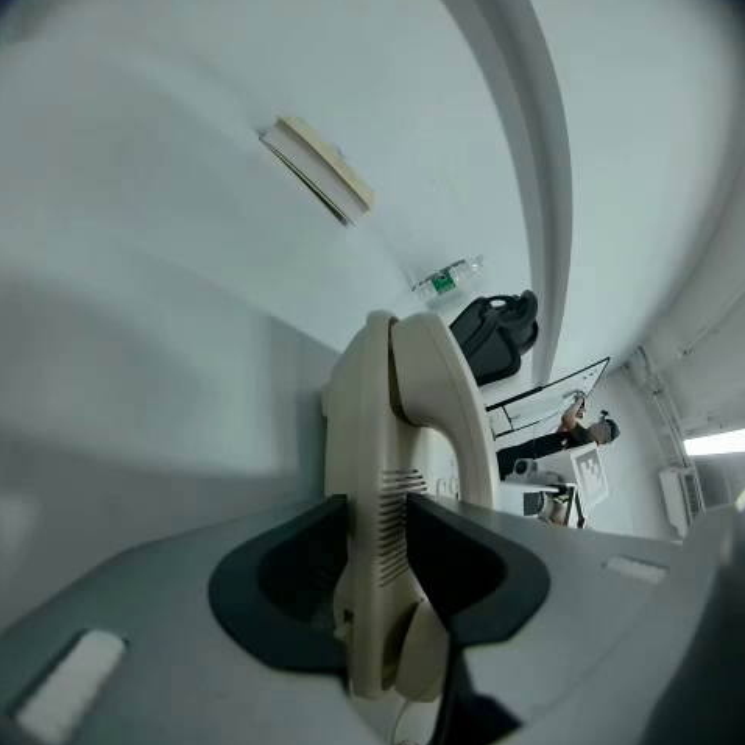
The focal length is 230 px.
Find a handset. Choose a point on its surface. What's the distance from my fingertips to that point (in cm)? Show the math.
Where the fingertips would meet: pixel (388, 495), depth ~ 11.0 cm
Handset: pixel (438, 390), depth ~ 10.4 cm
Ahead = object depth - fingertip depth = 10.4 - 11.0 = -0.6 cm
Right of the fingertips ~ 2.2 cm
Down from the fingertips ~ -5.2 cm
Distance = sqrt(ahead**2 + right**2 + down**2) = sqrt((-0.6)**2 + 2.2**2 + (-5.2)**2) = 5.7 cm
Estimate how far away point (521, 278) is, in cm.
113.8
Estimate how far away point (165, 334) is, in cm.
9.0
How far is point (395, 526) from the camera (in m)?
0.098
